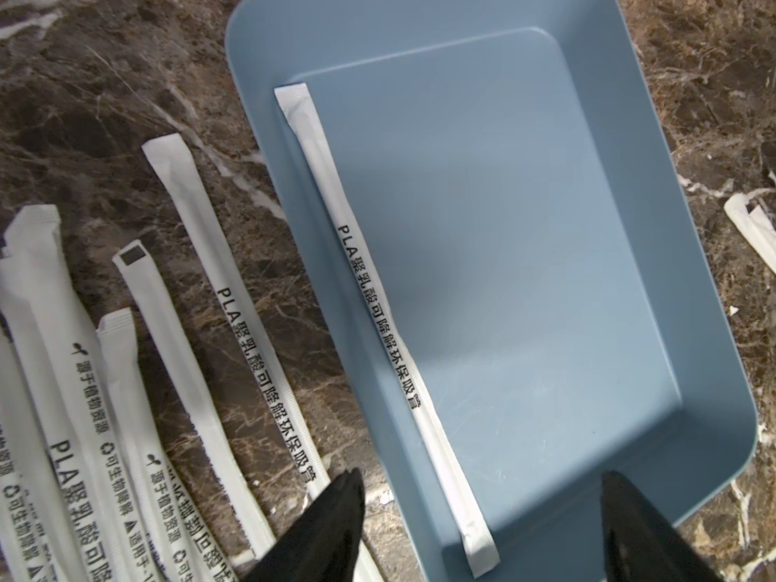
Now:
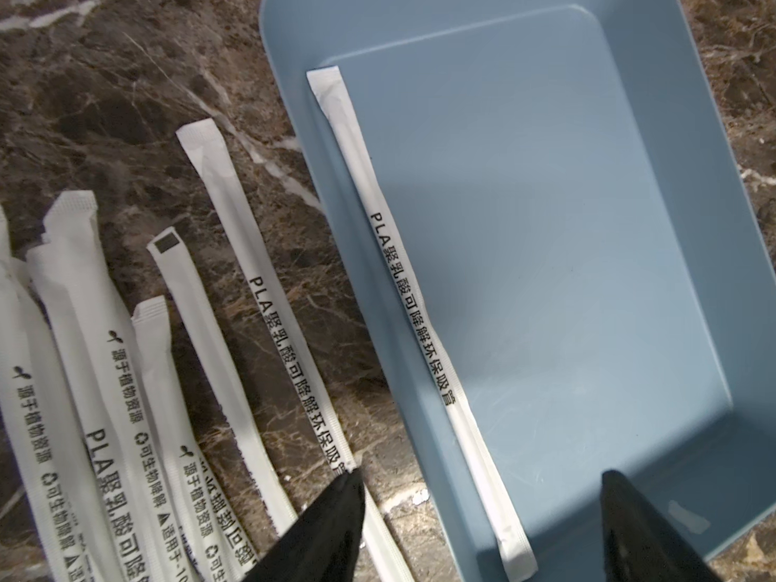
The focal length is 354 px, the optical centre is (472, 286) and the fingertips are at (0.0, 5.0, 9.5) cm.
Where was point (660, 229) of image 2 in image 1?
[615, 238]
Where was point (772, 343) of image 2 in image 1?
[712, 341]
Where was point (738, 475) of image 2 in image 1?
[683, 466]
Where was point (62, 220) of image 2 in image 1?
[24, 234]
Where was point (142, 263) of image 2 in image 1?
[107, 276]
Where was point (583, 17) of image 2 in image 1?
[543, 38]
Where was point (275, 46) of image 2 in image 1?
[239, 63]
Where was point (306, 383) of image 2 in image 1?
[274, 390]
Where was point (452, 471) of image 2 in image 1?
[418, 471]
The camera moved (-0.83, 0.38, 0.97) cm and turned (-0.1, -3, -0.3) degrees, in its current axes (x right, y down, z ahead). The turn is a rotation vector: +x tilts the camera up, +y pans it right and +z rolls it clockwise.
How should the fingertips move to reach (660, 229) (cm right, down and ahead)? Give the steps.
Match in image 1: (615, 238)
Lens distortion: small
With the camera's turn undone = (615, 238) rotated by (0.1, 3, 0.3) degrees = (637, 237)
Disparity in x = 637 − 660 = -23 px
Pixels from centre = 637 − 472 = 165 px
Depth = (focal length × move right − pixels from centre × move ahead) / disparity = (354 × (-0.83) − 165 × 0.97) / (-23) = (-293.82 − 160.05) / (-23) = -453.87 / (-23) = 19.7 cm
Right of the camera ≈ 10.5 cm
Down from the camera ≈ -3.0 cm
From the fingertips = (right, down, depth) − fingertips = (10.5, -3.0, 19.7) − (0.0, 5.0, 9.5) = (10.5, -8.0, 10.2) cm
Between the fingers? no
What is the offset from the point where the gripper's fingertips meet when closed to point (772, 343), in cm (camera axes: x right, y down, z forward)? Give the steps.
Match in image 1: (712, 341)
Lens distortion: small
With the camera's turn undone = (712, 341) rotated by (0.1, 3, 0.3) degrees = (740, 344)
Disparity in x = 740 − 772 = -32 px
Pixels from centre = 740 − 472 = 268 px
Depth = (focal length × move right − pixels from centre × move ahead) / disparity = (354 × (-0.83) − 268 × 0.97) / (-32) = (-293.82 − 259.96) / (-32) = -553.78 / (-32) = 17.3 cm
Right of the camera ≈ 14.7 cm
Down from the camera ≈ 2.6 cm
From the fingertips = (right, down, depth) − fingertips = (14.7, 2.6, 17.3) − (0.0, 5.0, 9.5) = (14.7, -2.4, 7.8) cm
Between the fingers? no
